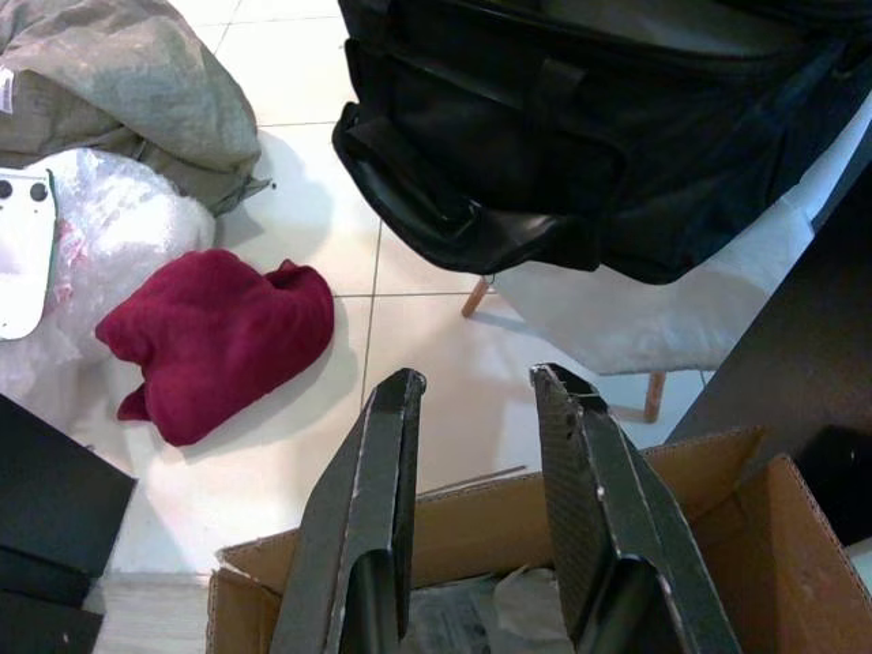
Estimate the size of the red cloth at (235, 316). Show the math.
Real size ~ 32.7 cm
Edges: (143, 379), (309, 267)
Size in pixels = sqrt((309 - 143)**2 + (379 - 267)**2) = 200 px
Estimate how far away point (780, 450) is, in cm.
42.6
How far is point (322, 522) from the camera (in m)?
0.070
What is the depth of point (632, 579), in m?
0.064
